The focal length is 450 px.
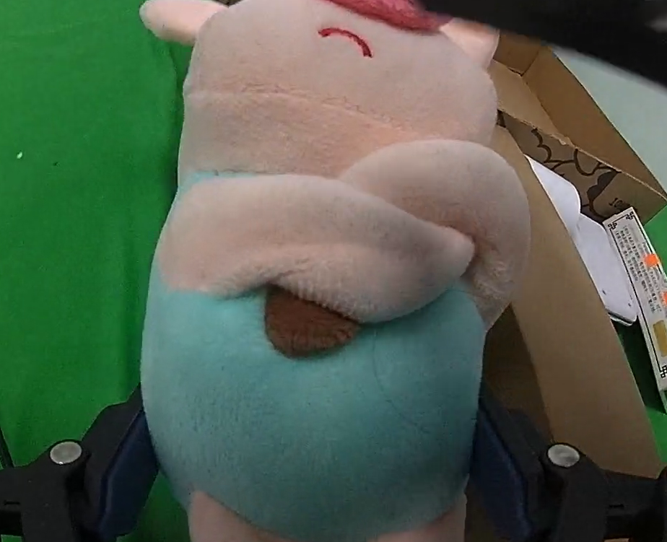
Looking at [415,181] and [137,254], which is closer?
[415,181]

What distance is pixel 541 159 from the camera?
294 mm

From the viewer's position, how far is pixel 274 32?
0.233ft

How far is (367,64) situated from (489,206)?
3.4cm

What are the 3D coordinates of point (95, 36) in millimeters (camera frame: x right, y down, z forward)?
(-169, -166, 250)

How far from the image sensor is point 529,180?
0.742 feet

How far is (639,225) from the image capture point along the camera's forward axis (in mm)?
319

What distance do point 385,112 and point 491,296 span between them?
0.153 ft

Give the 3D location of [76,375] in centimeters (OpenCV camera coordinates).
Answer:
(-8.8, 3.7, 13.1)

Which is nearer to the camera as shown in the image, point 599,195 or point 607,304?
point 607,304

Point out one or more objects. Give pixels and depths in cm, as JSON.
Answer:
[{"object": "green-and-white carton", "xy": [649, 280], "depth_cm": 28.6}, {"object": "plush pig", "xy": [330, 243], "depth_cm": 7.3}]

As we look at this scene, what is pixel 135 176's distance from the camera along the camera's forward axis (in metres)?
0.19

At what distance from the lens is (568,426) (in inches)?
4.98

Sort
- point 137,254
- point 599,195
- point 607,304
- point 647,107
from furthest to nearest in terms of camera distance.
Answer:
point 647,107, point 599,195, point 607,304, point 137,254

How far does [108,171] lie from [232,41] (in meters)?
0.14

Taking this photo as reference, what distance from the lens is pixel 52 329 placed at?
0.14 meters

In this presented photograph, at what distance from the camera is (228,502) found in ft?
0.26

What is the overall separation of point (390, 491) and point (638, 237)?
35.0 cm
